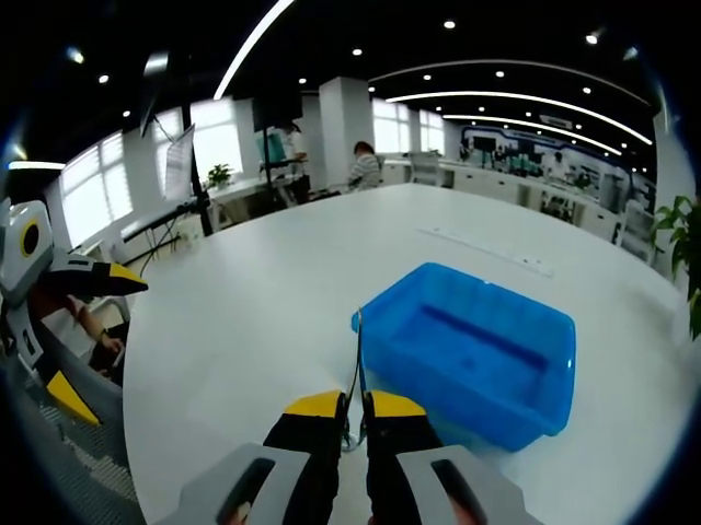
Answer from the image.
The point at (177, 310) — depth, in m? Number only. 0.272
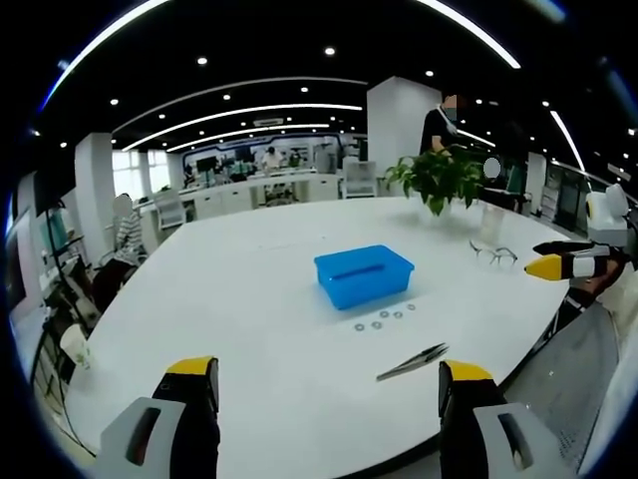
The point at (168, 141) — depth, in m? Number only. 4.014
